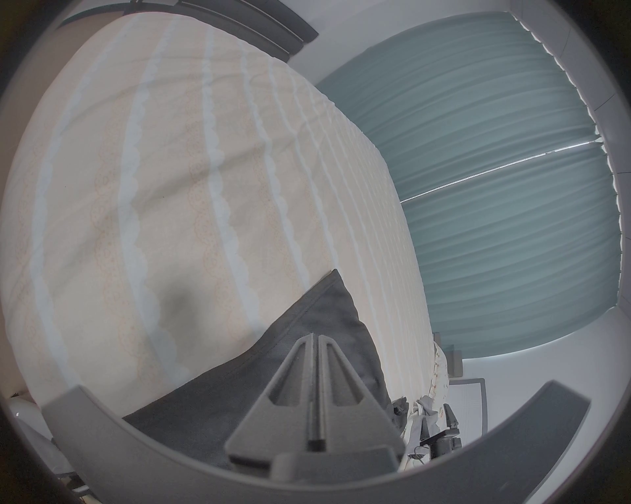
less depth (the spot at 417,110 vs the spot at 190,283)	The spot at 190,283
distance camera to the spot at 278,185	205 millimetres
3D dist the spot at 194,116 to the spot at 408,321	746 millimetres
the spot at 408,321 observed depth	553 millimetres
viewer distance to the spot at 432,215	1217 millimetres
Euclidean distance the spot at 278,185 to the spot at 417,110	1648 millimetres
distance camera to the spot at 194,116	125 millimetres
range to the spot at 455,247	1164 millimetres
